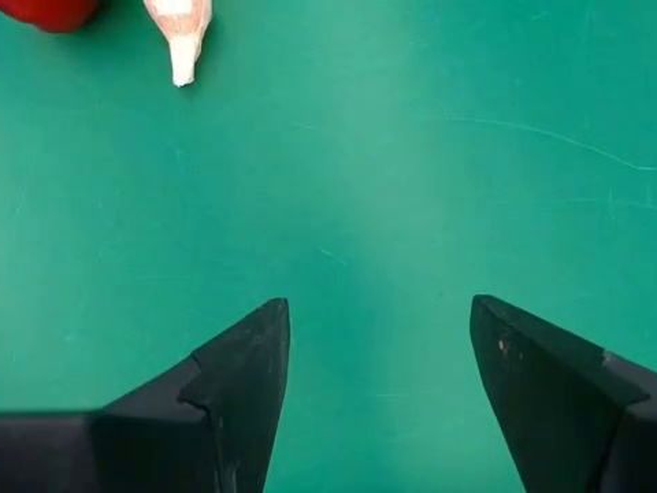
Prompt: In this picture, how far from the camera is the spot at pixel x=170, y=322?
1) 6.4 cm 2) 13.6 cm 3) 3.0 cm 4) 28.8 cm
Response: 4)

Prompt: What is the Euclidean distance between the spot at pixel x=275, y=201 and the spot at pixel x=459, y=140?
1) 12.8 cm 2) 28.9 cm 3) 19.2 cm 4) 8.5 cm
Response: 1)

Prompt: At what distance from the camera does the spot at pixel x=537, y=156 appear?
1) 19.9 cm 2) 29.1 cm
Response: 2)

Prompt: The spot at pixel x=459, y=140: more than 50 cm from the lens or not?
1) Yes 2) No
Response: 2)

